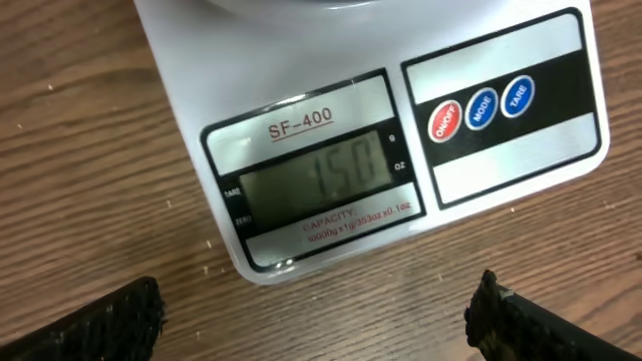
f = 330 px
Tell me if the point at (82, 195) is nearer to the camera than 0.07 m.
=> nope
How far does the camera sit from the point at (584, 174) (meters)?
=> about 0.141 m
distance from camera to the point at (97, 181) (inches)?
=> about 5.1 in
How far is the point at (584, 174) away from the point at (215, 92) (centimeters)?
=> about 15.6 cm
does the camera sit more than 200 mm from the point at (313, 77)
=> nope
